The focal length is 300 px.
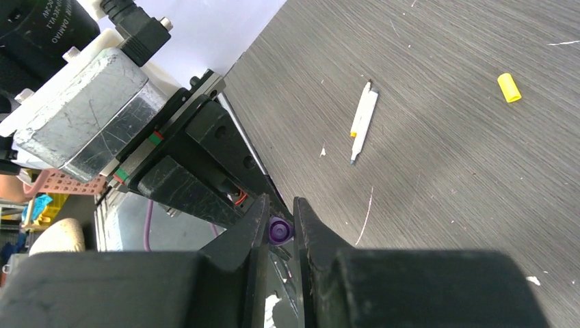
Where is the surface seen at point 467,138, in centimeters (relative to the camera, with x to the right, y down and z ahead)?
(20.6, -3.3, 33.3)

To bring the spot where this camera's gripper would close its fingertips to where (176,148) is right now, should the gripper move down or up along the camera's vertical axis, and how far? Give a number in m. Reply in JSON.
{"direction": "up", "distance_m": 0.028}

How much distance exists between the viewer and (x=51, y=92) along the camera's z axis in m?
0.088

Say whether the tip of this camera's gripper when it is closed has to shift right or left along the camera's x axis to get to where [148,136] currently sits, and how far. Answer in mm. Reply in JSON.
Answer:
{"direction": "left", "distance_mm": 65}

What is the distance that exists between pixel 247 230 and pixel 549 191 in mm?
322

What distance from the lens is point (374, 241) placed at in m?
0.371

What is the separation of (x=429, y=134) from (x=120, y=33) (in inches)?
13.71

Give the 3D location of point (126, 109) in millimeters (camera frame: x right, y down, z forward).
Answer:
(-52, -19, 96)

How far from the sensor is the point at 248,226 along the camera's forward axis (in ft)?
0.332

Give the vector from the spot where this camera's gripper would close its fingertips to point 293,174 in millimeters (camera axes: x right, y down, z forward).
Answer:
(14, -7, 324)

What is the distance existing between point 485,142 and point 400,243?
0.484 feet

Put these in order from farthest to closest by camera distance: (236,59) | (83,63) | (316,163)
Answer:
(236,59), (316,163), (83,63)

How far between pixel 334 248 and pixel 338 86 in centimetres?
41.1

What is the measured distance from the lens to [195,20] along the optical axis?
0.599 meters

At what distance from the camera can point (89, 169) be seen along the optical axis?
96mm

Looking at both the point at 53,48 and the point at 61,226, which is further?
the point at 61,226

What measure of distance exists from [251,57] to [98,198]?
0.669 m

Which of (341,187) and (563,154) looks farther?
(341,187)

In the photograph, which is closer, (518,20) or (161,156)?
(161,156)

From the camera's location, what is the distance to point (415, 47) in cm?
39.7

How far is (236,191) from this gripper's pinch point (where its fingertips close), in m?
0.046

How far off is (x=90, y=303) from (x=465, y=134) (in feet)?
1.256

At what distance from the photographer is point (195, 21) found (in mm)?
600

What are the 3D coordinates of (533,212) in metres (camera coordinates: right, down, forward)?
(0.239, 0.044, 0.284)

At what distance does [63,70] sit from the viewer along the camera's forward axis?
0.299 ft

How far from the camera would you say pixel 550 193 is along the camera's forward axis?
27.9 centimetres

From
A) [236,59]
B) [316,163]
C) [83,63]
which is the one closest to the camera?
[83,63]
